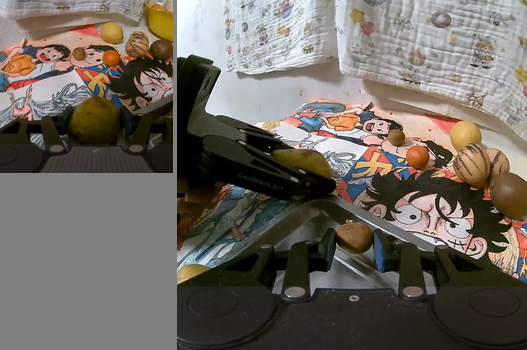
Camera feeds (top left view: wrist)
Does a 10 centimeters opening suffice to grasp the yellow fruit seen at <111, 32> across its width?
Yes.
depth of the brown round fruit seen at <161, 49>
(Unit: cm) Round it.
28 centimeters.
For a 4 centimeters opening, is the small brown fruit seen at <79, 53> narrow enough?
Yes.
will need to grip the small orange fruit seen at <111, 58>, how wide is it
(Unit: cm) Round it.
3 centimeters.
